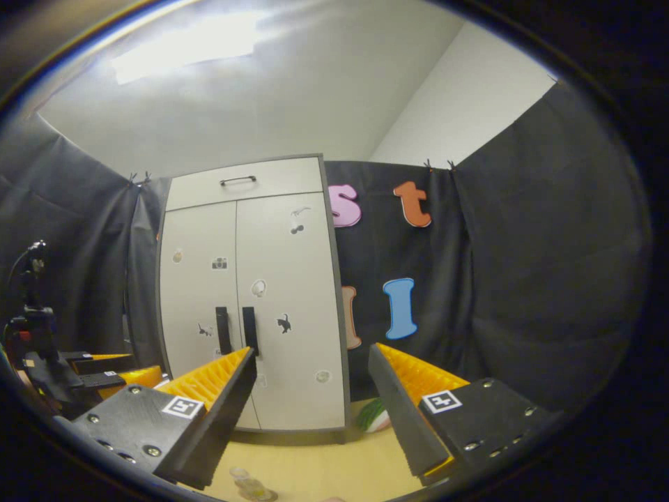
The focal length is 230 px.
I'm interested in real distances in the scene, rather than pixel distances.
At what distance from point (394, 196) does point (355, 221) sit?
0.899 ft

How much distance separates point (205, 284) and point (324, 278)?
12.83 inches

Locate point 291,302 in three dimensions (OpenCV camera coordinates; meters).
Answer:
(-0.108, 0.149, 0.551)

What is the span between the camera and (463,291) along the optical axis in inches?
38.95

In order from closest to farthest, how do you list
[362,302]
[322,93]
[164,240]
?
1. [164,240]
2. [362,302]
3. [322,93]

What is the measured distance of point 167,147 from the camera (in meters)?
1.625

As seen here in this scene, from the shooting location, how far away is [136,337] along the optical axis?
0.663 meters

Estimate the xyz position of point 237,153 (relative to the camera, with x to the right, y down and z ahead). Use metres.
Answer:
(-1.042, -1.259, 2.111)

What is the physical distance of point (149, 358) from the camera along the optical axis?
2.163 feet

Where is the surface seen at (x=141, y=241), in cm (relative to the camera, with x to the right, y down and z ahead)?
(-90.9, -5.9, 77.2)

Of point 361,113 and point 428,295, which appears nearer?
point 428,295

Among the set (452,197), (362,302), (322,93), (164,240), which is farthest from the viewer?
(322,93)

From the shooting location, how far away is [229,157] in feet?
7.042

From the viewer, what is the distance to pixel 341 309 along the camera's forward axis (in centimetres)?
56.0

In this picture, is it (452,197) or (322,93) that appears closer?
(452,197)

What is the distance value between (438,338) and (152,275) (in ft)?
4.554

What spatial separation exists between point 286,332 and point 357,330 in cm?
44.6

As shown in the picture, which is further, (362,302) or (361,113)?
(361,113)

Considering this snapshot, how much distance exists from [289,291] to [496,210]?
3.449ft

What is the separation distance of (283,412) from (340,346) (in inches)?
11.46

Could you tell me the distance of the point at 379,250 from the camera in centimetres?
98.0

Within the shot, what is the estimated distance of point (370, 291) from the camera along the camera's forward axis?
3.056 feet

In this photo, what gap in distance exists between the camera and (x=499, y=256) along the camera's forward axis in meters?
0.872
